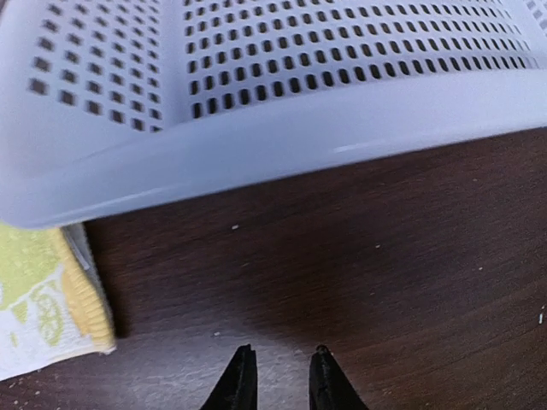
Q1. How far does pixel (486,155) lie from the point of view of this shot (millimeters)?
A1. Approximately 143 mm.

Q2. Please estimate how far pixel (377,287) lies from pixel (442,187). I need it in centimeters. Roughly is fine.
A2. Approximately 7 cm.

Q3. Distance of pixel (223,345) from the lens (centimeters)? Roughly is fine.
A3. Approximately 14 cm.

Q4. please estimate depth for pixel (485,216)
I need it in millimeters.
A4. Approximately 139 mm.

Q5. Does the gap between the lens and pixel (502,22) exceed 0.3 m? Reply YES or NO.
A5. NO.

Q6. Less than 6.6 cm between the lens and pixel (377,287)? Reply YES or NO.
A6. NO.

